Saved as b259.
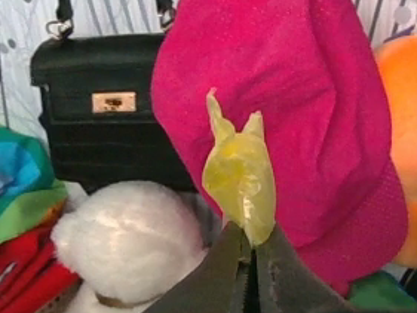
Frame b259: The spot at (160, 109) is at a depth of 38.1 cm.
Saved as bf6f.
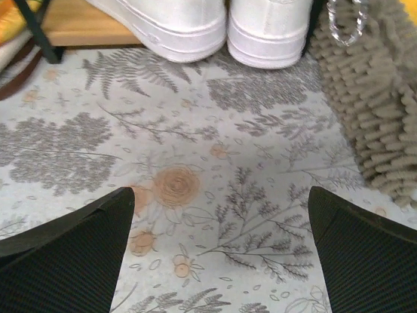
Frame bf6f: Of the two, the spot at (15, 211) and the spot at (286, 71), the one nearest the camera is the spot at (15, 211).
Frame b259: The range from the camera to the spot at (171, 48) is 38.8 cm.
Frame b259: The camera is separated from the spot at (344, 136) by 37.1 cm.
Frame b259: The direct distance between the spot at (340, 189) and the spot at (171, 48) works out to 14.7 cm.
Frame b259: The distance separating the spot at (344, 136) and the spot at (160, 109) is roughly 12.1 cm.
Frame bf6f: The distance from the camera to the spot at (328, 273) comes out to 11.9 cm.
